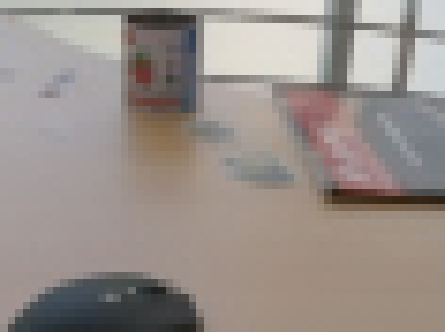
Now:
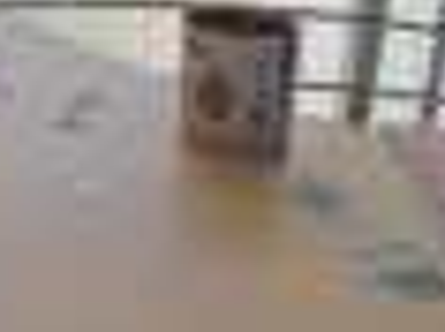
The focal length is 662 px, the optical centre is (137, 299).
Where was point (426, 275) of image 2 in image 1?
[271, 171]
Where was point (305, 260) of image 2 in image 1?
[191, 164]
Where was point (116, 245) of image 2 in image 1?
[72, 158]
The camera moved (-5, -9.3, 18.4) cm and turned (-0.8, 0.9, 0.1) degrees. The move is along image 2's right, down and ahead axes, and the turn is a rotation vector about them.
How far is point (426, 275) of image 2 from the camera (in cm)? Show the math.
In image 1: (271, 171)
Lens distortion: too large to triangulate
Depth ≈ 31.4 cm
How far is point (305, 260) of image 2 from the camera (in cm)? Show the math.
In image 1: (191, 164)
Lens distortion: small
With the camera's turn undone = (191, 164) rotated by (0.8, -0.9, -0.1) degrees = (180, 154)
Shift in x = 180 - 305 = -125 px
Pixels from centre = 180 - 137 = 43 px
Depth = (focal length * move right - pixels from centre * move ahead) / shift = (662 * (-5) - 43 * 18.4) / (-125) = (-3310 - 791.2) / (-125) = -4101.2 / (-125) = 32.8 cm
